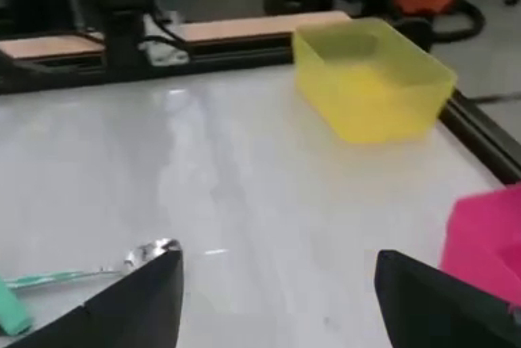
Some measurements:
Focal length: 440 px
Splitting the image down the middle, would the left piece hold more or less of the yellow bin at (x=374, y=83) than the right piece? less
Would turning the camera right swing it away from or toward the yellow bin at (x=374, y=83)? toward
